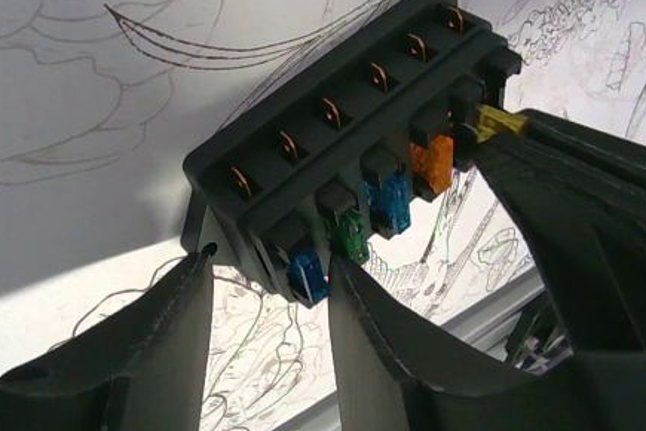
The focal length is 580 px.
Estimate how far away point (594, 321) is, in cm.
15.4
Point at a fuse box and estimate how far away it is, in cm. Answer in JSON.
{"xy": [323, 167], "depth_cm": 14.3}
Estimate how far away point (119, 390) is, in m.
0.065
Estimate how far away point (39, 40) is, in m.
0.107
